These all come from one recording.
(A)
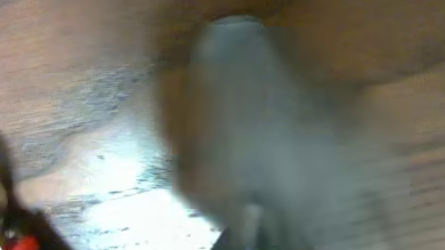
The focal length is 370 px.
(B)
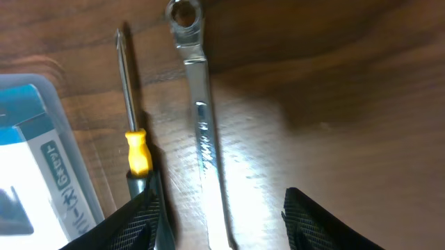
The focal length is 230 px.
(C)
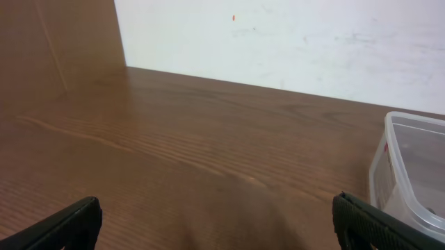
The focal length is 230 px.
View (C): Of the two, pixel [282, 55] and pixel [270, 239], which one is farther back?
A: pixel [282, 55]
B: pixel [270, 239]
A
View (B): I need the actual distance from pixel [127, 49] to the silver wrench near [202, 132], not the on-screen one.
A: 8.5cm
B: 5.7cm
B
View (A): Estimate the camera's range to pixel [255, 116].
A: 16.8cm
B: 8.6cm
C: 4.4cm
B
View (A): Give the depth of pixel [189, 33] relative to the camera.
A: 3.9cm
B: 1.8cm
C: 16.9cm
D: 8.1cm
D
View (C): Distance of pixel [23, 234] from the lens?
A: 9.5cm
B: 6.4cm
B
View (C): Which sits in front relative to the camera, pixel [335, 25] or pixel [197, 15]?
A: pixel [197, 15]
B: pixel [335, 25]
B
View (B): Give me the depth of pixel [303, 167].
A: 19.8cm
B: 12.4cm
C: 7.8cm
B
